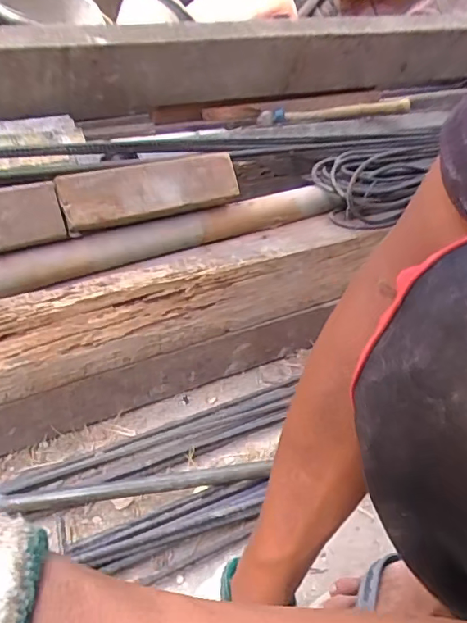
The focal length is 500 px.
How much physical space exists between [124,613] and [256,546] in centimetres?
20.3

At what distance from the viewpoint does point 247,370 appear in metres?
0.871

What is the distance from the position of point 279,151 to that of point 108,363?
22.92 inches

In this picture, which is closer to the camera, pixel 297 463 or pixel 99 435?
pixel 297 463

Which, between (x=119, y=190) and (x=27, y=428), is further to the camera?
(x=119, y=190)

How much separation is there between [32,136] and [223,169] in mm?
390

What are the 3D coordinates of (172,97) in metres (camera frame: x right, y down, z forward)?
(-0.140, -0.491, 1.145)

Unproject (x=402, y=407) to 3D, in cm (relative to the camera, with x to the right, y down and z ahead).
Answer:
(5.6, 3.2, 16.3)

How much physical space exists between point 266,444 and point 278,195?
493 millimetres

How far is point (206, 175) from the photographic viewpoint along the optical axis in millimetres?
858

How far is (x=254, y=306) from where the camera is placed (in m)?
0.829

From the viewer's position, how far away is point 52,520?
60.1cm

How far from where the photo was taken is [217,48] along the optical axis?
3.614ft

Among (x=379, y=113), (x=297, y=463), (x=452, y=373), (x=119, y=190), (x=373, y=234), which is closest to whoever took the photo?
(x=452, y=373)

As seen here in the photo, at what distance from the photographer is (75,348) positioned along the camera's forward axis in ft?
2.247

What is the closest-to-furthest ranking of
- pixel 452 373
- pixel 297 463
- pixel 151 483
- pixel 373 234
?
1. pixel 452 373
2. pixel 297 463
3. pixel 151 483
4. pixel 373 234

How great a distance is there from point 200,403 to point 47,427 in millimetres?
232

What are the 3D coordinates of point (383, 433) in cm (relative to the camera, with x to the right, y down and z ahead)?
(5.4, 4.4, 17.8)

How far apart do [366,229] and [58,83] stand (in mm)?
679

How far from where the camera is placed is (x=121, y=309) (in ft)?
2.334

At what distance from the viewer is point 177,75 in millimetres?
1100

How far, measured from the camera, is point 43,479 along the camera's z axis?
0.635 metres

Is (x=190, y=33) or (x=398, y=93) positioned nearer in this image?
(x=190, y=33)
